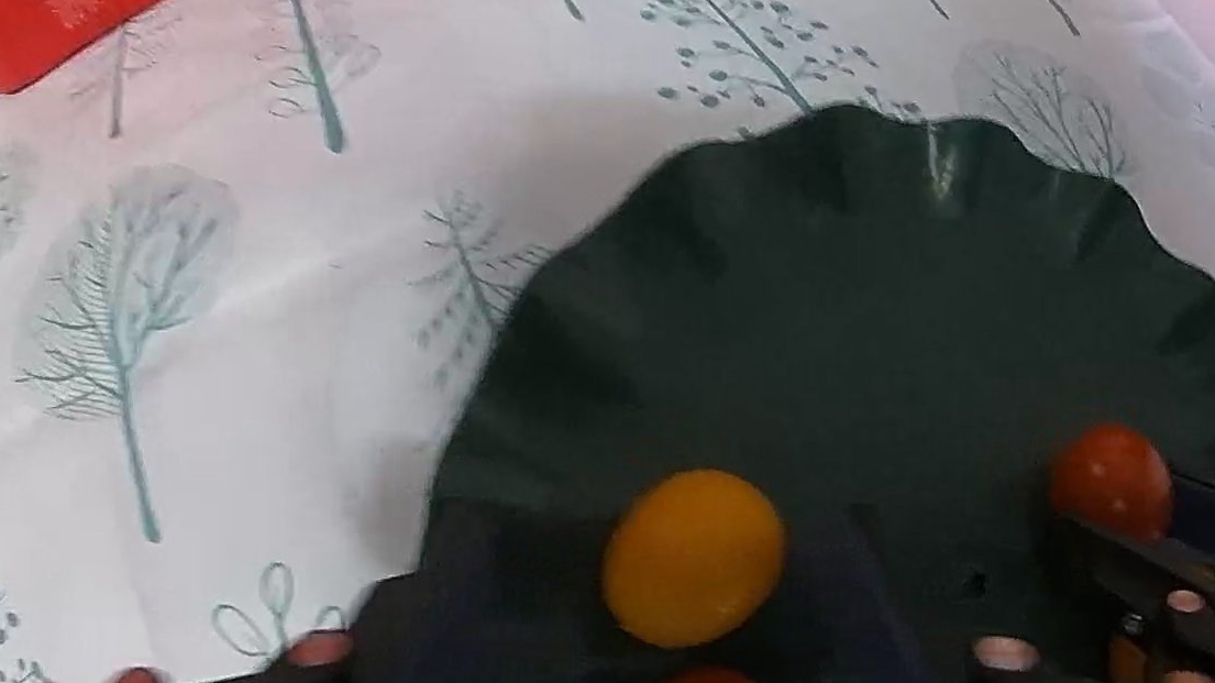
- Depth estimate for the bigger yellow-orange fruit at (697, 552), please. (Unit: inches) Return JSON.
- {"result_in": 4.7}
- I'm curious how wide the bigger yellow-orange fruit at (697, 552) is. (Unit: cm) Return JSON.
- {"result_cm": 3.7}
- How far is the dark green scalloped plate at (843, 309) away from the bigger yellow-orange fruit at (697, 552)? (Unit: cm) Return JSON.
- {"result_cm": 7.4}
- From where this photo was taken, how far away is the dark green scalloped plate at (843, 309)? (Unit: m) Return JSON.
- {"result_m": 0.162}
